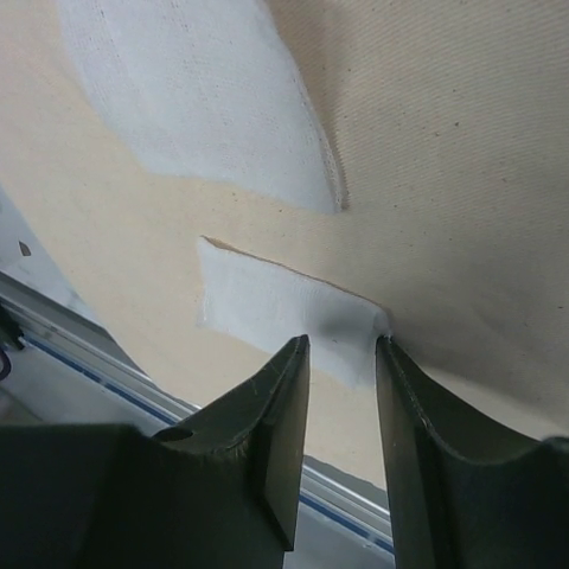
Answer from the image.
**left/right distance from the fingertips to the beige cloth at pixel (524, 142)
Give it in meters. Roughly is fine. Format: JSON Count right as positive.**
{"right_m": 0.03}

